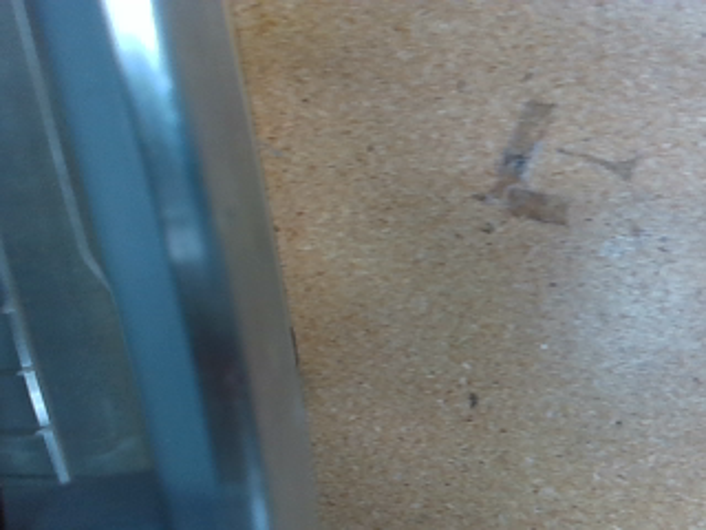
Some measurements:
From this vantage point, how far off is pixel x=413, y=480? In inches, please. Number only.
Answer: 12.4
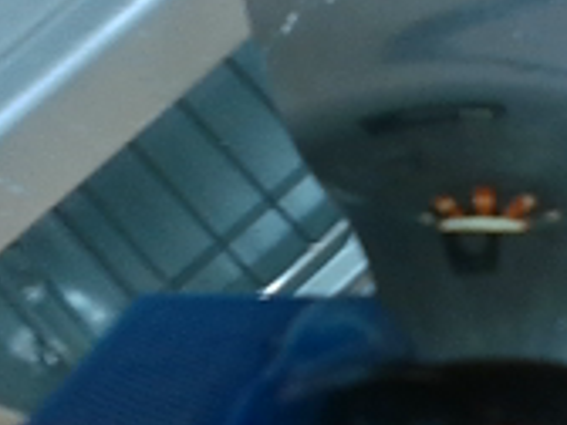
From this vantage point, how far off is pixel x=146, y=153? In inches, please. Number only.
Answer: 11.5
